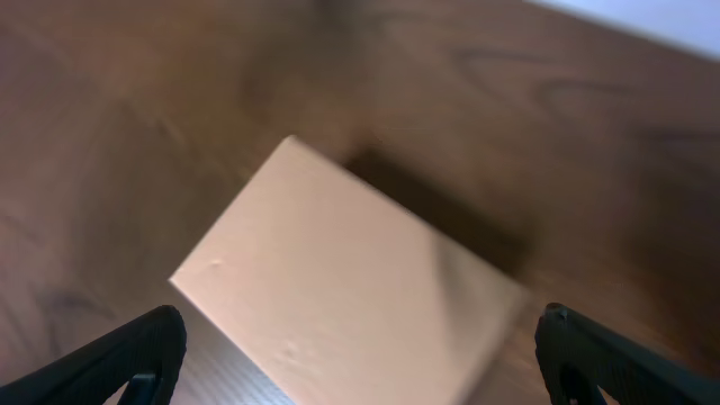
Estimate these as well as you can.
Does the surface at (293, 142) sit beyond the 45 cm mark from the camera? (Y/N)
N

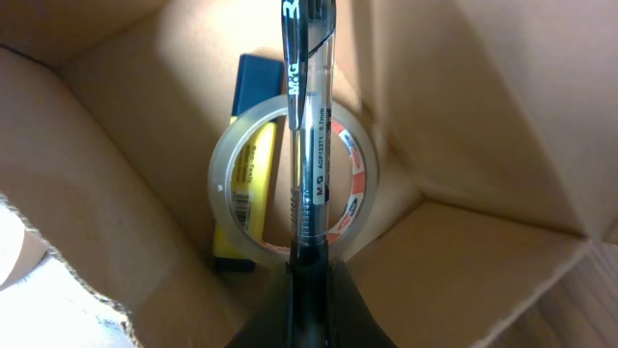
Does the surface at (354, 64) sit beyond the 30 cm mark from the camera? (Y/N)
N

